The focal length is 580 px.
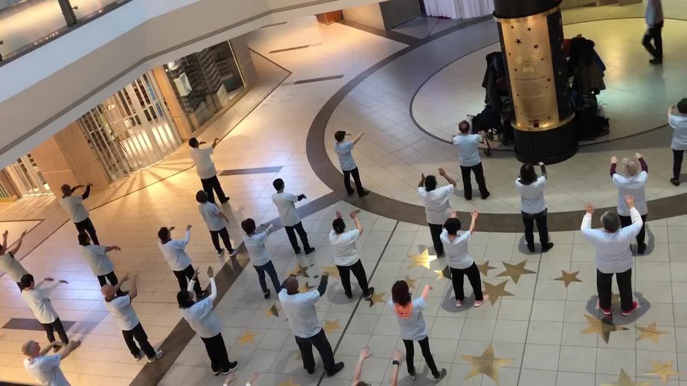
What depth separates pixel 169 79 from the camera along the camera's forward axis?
14.0 meters

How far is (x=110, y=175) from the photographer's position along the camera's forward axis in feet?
43.6

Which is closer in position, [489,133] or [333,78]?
[489,133]

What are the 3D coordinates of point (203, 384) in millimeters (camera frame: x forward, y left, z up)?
(7109, 1708, -2344)

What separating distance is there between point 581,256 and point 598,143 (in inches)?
119

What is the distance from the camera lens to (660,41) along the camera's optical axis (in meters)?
11.3

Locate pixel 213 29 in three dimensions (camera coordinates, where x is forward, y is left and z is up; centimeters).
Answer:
(980, 219, 276)

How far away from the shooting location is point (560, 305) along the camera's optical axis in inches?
259

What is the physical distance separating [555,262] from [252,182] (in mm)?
6441

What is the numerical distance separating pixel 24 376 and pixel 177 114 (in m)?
7.60

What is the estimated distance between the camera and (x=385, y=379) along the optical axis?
637cm

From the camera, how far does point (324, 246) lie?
356 inches

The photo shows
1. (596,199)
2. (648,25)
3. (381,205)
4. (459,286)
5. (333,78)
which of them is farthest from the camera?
(333,78)

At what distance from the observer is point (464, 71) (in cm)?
1389

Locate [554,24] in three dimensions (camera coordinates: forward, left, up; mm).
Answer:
(8445, -3065, 2442)

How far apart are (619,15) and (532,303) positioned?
33.2ft

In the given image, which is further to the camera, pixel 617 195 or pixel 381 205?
pixel 381 205

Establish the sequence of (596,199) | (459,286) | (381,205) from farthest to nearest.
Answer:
(381,205) > (596,199) > (459,286)

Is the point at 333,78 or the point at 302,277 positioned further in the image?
the point at 333,78

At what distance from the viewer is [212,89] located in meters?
15.8

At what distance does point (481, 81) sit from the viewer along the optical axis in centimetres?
1299

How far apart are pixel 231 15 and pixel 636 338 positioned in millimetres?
7750

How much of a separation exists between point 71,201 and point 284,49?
39.0 ft
